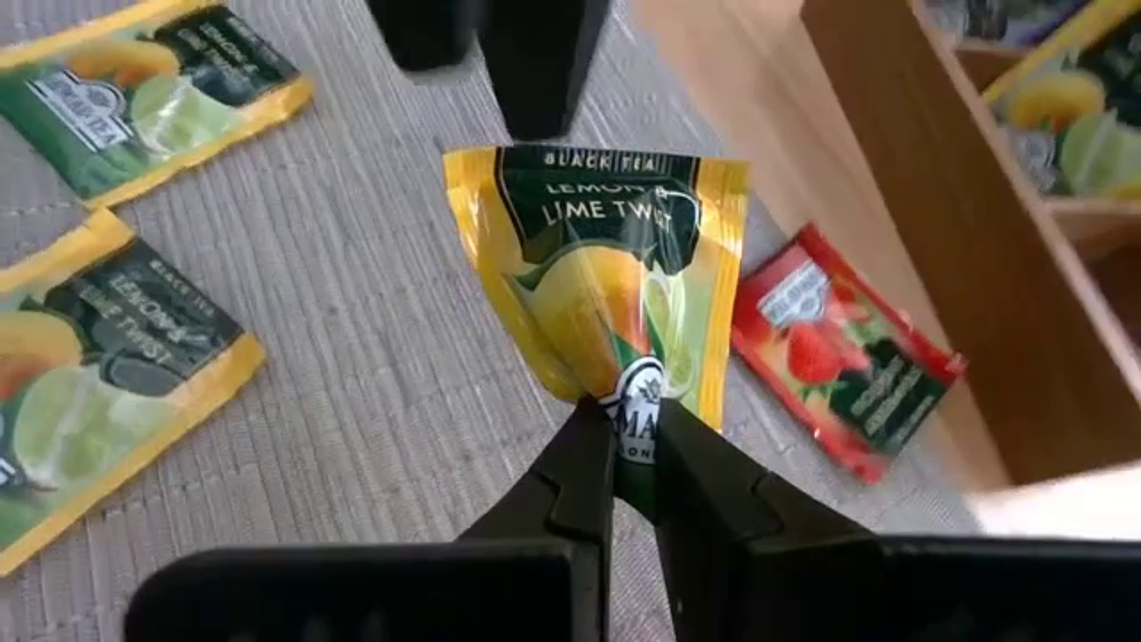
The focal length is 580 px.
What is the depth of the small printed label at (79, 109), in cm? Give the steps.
Real span ~ 1.7 cm
Edges: (64, 124), (105, 85)
Span in pixels = sqrt((105 - 64)**2 + (124 - 85)**2) = 57 px
Distance from the camera = focal length * real span / span in pixels = 580 * 1.7 / 57 = 17.3 cm
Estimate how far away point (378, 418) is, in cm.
15.3
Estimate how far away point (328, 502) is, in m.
0.141
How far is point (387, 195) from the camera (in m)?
0.185
